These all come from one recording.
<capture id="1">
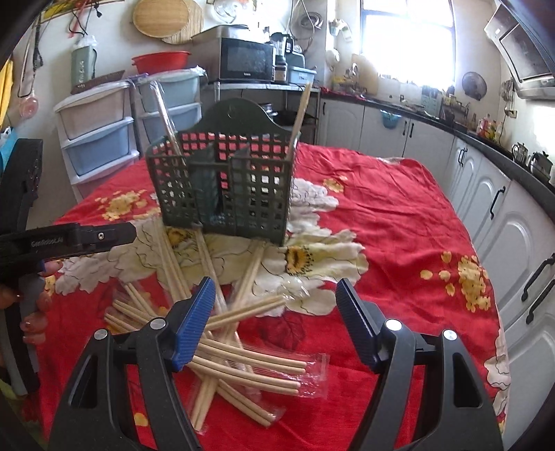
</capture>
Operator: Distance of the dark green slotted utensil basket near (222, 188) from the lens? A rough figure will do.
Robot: 23 cm
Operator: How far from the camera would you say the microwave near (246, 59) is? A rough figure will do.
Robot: 90 cm
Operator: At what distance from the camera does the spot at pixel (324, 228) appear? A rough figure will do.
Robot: 27 cm
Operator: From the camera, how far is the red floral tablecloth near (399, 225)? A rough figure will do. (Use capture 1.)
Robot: 27 cm
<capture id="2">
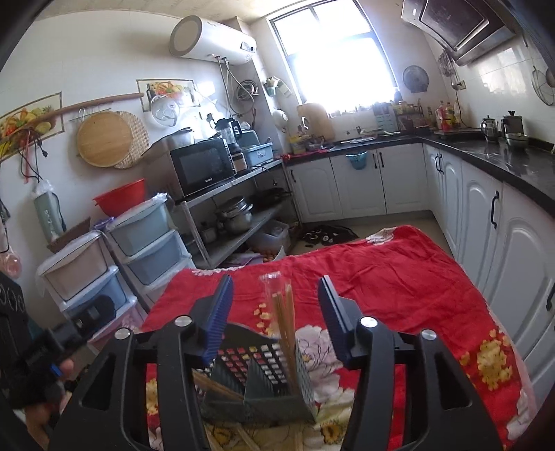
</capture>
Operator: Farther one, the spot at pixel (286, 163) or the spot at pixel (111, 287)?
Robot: the spot at pixel (286, 163)
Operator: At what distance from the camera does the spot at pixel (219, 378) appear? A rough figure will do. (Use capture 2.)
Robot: 21 cm
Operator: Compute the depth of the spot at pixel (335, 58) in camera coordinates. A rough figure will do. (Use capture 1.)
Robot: 163 cm
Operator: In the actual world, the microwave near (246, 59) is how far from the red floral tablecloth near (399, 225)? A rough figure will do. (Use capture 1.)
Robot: 117 cm
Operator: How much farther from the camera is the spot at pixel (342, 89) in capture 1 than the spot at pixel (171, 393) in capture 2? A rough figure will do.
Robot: 180 cm
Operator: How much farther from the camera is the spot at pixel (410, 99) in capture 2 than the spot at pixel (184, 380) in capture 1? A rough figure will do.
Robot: 138 cm
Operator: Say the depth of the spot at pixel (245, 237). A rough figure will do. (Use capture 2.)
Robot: 133 cm
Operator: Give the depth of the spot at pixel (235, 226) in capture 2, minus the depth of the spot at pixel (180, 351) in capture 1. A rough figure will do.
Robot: 130 cm
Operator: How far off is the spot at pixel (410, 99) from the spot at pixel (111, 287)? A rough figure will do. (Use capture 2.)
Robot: 266 cm
